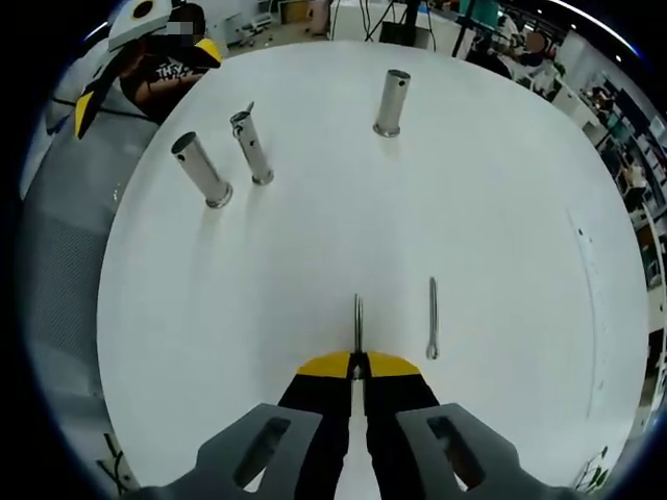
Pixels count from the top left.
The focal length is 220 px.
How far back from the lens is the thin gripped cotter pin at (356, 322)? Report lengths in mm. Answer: 129 mm, roughly.
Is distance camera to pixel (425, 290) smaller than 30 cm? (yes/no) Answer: yes
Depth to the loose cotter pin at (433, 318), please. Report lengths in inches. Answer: 5.2 in or so.
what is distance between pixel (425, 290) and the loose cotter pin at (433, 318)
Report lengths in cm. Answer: I'd say 1.9 cm.
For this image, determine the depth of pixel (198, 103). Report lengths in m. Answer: The camera is 0.216 m from pixel (198, 103).
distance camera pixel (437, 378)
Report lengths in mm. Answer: The camera is 117 mm from pixel (437, 378).
